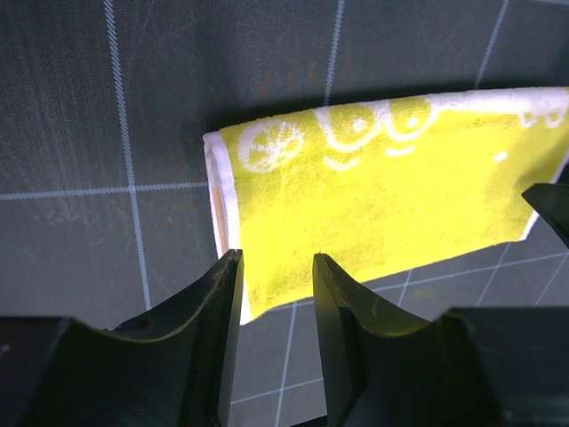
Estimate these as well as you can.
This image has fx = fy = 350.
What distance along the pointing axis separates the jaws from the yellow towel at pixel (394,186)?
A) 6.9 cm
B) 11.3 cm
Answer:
A) 6.9 cm
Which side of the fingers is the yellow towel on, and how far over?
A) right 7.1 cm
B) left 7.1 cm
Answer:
A) right 7.1 cm
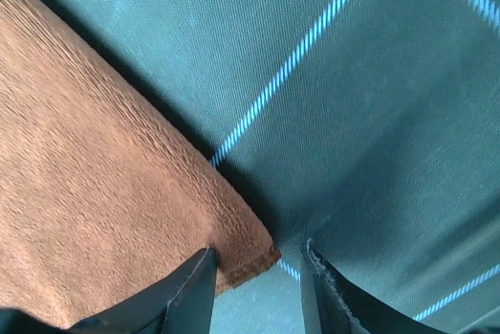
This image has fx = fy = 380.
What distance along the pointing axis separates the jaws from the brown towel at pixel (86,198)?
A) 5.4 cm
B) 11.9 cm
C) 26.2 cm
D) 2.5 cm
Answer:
D) 2.5 cm
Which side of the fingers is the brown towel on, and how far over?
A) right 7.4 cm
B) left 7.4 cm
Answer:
B) left 7.4 cm
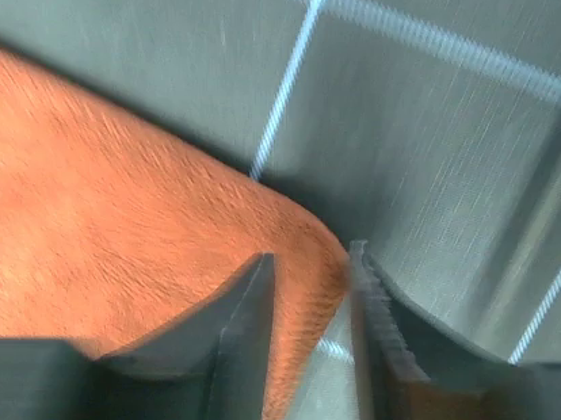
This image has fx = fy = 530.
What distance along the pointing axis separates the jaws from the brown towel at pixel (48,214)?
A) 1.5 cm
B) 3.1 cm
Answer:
B) 3.1 cm
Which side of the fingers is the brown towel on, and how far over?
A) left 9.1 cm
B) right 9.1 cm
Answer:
A) left 9.1 cm
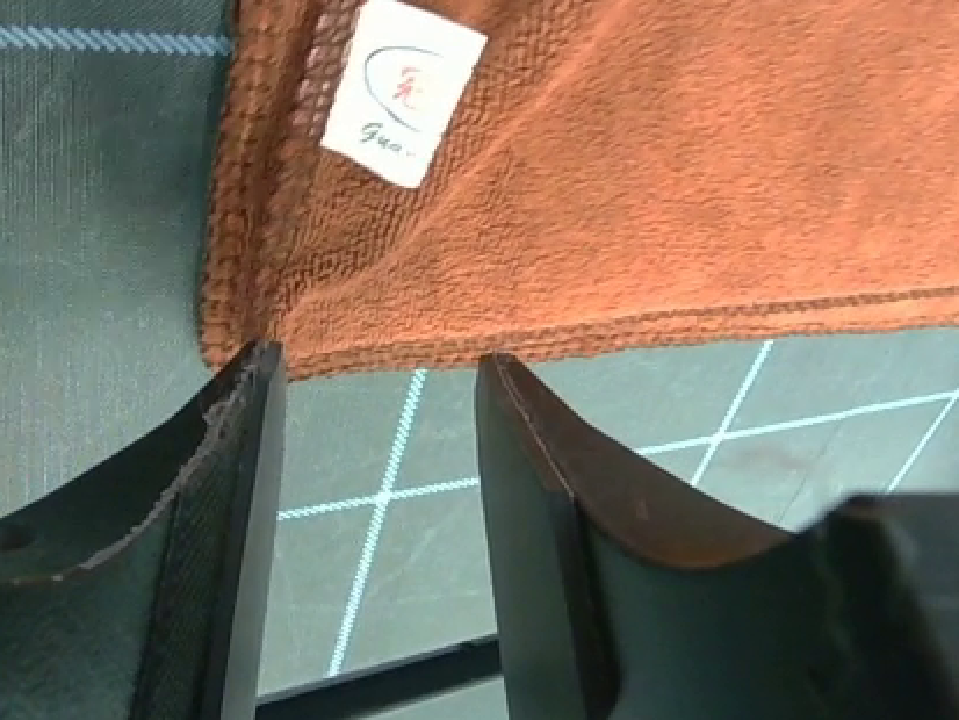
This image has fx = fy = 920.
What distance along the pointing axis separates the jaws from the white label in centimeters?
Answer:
2.5 cm.
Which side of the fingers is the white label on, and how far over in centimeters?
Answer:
Right 0.5 cm.
